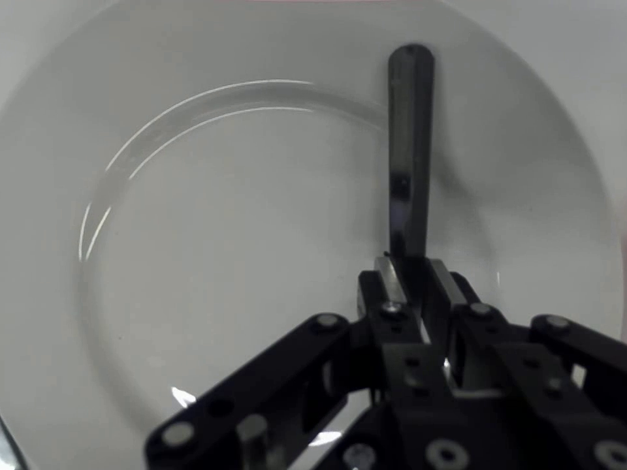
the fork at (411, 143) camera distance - 6.6 inches.
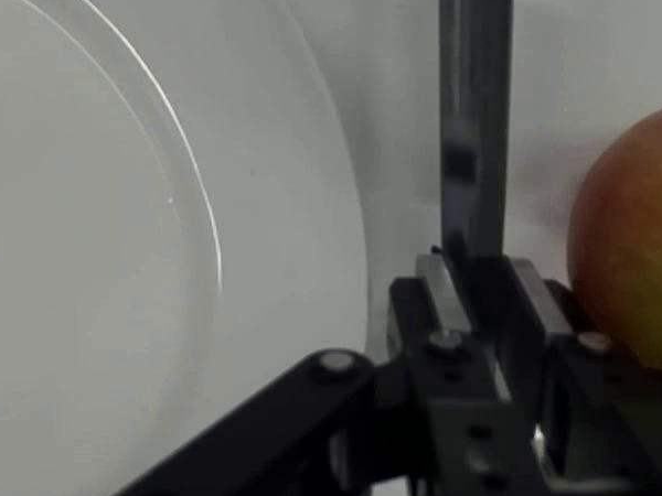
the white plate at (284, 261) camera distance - 7.7 inches.
